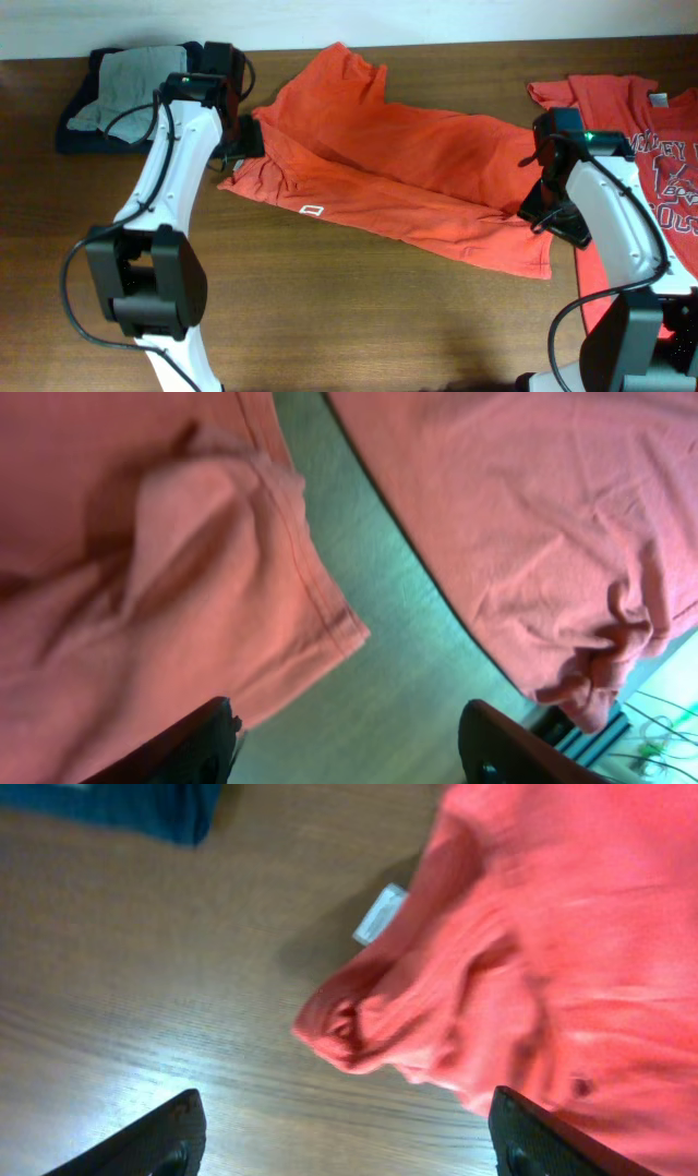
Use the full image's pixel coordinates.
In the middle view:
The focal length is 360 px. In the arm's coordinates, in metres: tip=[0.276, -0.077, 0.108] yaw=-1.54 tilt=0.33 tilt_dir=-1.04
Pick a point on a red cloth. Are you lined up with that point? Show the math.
Red cloth: at (523, 521)
Going straight down, the gripper lands at: (287, 595)
Offset right in the image ≈ 0.157 m
Offset up in the image ≈ 0.039 m
Image right, in the arm's axes = (cos(yaw), sin(yaw)) = (cos(-1.54), sin(-1.54)) = (0.031, -1.000)
Image up, in the arm's axes = (-sin(yaw), cos(yaw)) = (1.000, 0.031)
Move = offset right × image right + offset up × image up = 0.157 × (0.031, -1.000) + 0.039 × (1.000, 0.031) = (0.044, -0.156) m
Target = tip + move = (0.276, -0.077) + (0.044, -0.156) = (0.320, -0.233) m
Distance to move = √(0.044² + (-0.156)²) = 0.162 m
Lined up (within 0.02 m)? 0.162 ≥ 0.02, so no
